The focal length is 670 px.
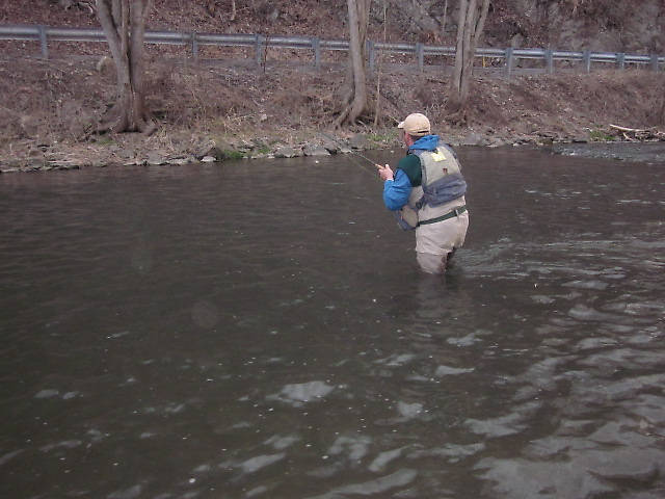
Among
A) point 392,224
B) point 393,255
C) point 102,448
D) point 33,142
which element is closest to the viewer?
point 102,448

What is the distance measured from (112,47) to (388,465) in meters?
19.1

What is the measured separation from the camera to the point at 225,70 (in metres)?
26.0

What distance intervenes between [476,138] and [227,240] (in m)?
17.0

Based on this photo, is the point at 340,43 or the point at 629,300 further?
the point at 340,43

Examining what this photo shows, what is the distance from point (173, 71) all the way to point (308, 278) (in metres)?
18.3

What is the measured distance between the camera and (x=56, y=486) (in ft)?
12.7

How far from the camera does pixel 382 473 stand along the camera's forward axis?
3947 millimetres

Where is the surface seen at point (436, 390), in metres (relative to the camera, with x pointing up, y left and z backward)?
(-1.05, -0.78, -5.00)

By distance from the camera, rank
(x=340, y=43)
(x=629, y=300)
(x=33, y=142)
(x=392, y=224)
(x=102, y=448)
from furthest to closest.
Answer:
(x=340, y=43) → (x=33, y=142) → (x=392, y=224) → (x=629, y=300) → (x=102, y=448)

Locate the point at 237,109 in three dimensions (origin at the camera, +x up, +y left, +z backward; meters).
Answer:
(5.02, 3.41, -23.98)

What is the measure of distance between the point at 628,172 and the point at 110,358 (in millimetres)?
15270

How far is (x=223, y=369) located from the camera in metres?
5.39

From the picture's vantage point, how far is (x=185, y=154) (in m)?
19.6

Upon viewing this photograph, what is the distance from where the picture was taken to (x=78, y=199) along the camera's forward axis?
43.1ft

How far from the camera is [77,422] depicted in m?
4.59

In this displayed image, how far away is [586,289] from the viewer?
7.34m

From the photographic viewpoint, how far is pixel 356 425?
452 cm

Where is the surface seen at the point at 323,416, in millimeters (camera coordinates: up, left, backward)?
(-1163, 62, -4656)

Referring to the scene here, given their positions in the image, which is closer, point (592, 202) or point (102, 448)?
point (102, 448)

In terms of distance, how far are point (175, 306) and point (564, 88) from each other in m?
29.3

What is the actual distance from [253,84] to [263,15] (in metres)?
9.51

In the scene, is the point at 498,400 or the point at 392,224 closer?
the point at 498,400
